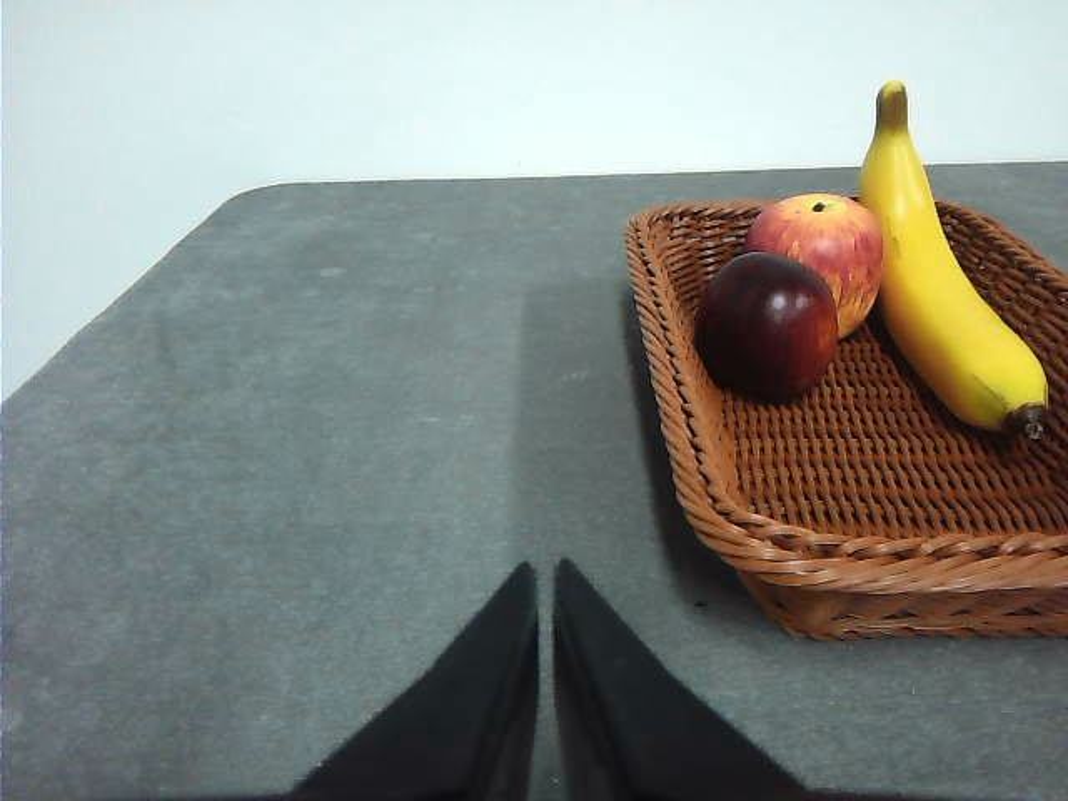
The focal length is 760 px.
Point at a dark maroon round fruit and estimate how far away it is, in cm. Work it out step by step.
Position in the image: (765, 334)
Edges: (701, 304), (835, 349)
Size in the image = sqrt((835 - 701)**2 + (349 - 304)**2) = 141 px
Actual size ~ 6.2 cm
Distance from the camera = focal length * actual size / size in the image = 760 * 6.2 / 141 = 33.4 cm
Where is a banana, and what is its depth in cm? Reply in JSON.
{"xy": [955, 341], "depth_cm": 32.5}
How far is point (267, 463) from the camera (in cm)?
34.3
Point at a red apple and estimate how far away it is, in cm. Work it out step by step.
Position in the image: (828, 232)
Edges: (778, 201), (876, 294)
Size in the image = sqrt((876 - 778)**2 + (294 - 201)**2) = 135 px
Actual size ~ 6.7 cm
Distance from the camera = focal length * actual size / size in the image = 760 * 6.7 / 135 = 37.7 cm
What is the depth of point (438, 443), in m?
0.35
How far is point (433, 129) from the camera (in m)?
0.69
